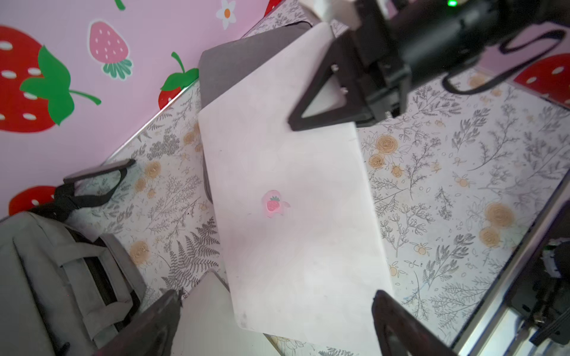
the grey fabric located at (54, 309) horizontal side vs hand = Left.
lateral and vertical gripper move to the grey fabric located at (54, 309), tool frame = Left 34.4 cm; down 21.1 cm.
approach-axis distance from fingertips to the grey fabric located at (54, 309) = 12.4 cm.
